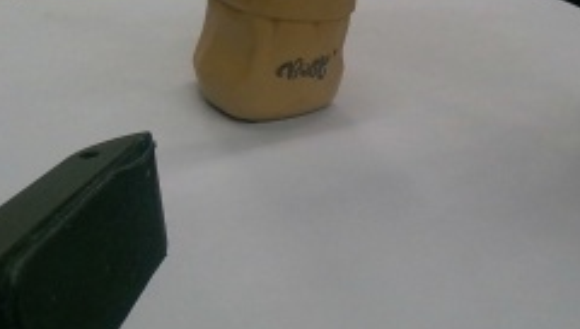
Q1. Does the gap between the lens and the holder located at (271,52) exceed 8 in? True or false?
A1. True.

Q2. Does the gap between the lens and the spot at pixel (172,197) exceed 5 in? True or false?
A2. True.

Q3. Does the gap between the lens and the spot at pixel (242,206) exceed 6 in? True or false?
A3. True.

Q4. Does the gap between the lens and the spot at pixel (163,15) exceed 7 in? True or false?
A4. True.

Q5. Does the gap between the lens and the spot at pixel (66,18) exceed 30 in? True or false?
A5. False.

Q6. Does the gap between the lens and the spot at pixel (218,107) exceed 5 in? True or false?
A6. True.

